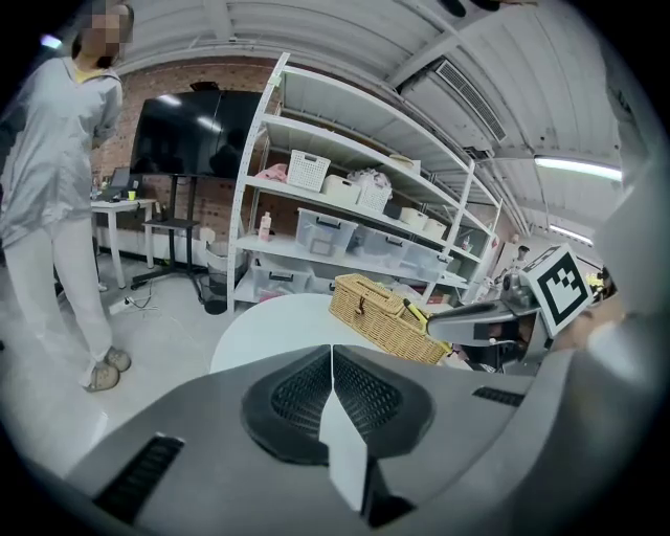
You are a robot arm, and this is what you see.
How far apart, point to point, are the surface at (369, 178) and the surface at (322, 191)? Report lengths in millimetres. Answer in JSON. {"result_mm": 362}
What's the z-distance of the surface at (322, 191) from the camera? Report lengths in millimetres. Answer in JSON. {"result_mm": 1128}
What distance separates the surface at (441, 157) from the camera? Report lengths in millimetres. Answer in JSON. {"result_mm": 1223}
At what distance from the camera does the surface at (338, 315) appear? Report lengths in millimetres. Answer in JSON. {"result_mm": 425}
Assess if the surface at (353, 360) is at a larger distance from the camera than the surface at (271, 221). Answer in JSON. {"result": false}
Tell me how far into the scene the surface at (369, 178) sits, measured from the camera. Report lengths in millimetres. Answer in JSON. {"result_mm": 1074}
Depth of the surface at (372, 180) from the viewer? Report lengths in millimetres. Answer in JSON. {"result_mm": 1076}
